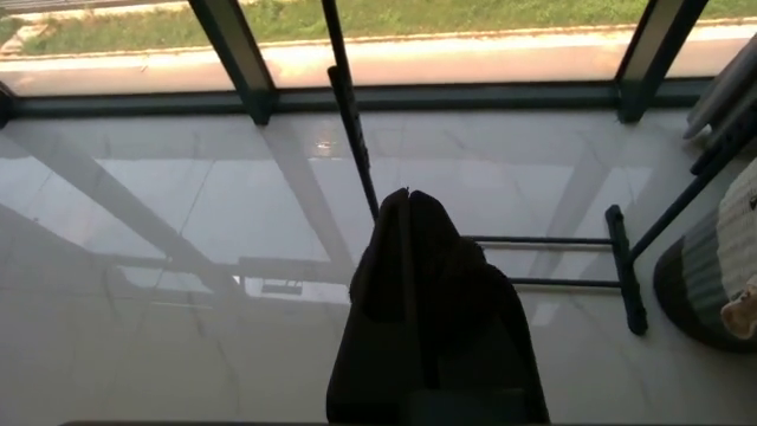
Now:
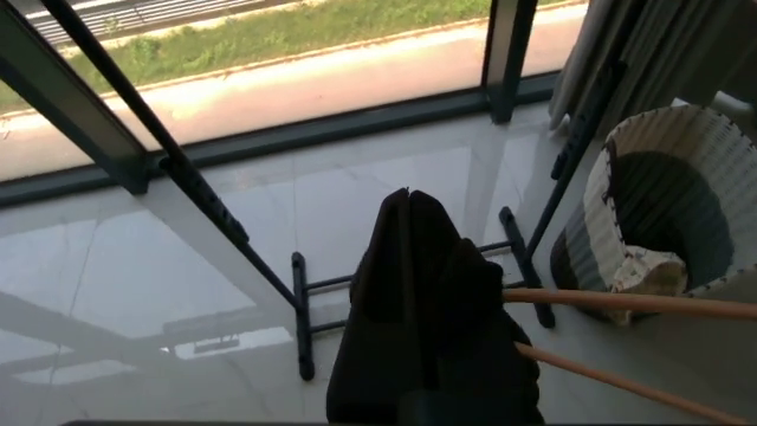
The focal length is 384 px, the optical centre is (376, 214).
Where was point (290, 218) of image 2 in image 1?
[393, 172]
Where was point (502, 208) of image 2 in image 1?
[610, 206]
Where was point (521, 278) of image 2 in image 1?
[616, 279]
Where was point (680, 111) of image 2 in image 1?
out of view
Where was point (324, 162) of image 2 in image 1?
[434, 128]
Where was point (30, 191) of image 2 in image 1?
[173, 106]
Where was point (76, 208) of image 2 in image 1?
[206, 128]
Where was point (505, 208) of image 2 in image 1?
[614, 207]
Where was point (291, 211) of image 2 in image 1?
[395, 166]
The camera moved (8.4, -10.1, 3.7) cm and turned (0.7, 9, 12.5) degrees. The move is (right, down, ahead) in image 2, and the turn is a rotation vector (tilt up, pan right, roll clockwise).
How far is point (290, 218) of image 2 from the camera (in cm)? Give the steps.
In image 1: (393, 172)
Lens distortion: small
Without the rotation = (393, 172) rotated by (-0.7, -9, -12.5) degrees = (324, 180)
Disparity in y = 180 - 218 = -38 px
Pixels from centre = 180 - 214 = -34 px
Depth = (focal length * move down - pixels from centre * move ahead) / disparity = (384 * (-10.1) - (-34) * 3.7) / (-38) = (-3878.4 - (-125.8)) / (-38) = -3752.6 / (-38) = 98.8 cm
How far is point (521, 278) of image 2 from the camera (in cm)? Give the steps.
In image 1: (616, 279)
Lens distortion: small
Without the rotation = (616, 279) rotated by (-0.7, -9, -12.5) degrees = (548, 235)
Disparity in y = 235 - 278 = -43 px
Pixels from centre = 235 - 214 = 21 px
Depth = (focal length * move down - pixels from centre * move ahead) / disparity = (384 * (-10.1) - 21 * 3.7) / (-43) = (-3878.4 - 77.7) / (-43) = -3956.1 / (-43) = 92.0 cm
